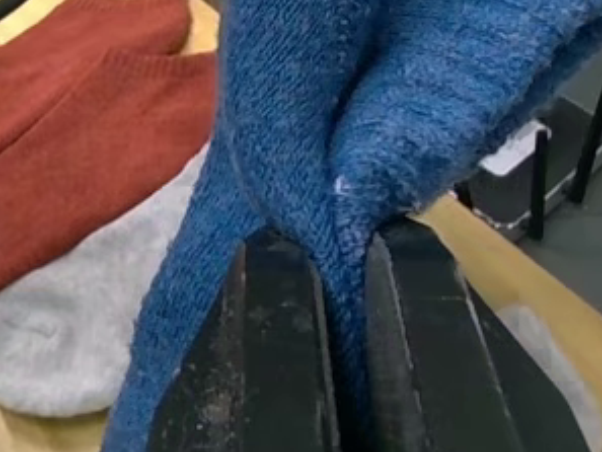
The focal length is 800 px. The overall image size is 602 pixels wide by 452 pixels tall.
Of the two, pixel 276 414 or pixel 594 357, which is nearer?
pixel 276 414

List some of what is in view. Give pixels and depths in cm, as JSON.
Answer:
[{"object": "light grey sock", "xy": [69, 327], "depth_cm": 32.4}]

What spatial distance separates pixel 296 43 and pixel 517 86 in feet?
0.090

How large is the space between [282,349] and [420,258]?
0.019m

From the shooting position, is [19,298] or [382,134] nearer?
[382,134]

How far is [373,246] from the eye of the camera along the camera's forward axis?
0.087m

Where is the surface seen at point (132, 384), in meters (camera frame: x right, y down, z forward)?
(-0.024, 0.023, 0.116)

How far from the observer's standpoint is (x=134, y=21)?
0.443 metres

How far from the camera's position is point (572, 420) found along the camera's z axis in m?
0.068

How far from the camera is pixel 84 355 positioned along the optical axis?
31.4cm

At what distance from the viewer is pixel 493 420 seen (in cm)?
6.6

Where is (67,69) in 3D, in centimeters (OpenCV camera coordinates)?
(-13.0, -8.7, 42.8)

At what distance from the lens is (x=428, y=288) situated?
0.077 m

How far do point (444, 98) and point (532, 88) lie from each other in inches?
0.50

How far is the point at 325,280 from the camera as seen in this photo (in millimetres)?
87

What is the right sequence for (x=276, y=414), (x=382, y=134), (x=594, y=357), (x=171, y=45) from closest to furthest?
(x=276, y=414), (x=382, y=134), (x=594, y=357), (x=171, y=45)

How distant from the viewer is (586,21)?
0.097 m

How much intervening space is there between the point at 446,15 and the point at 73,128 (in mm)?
329
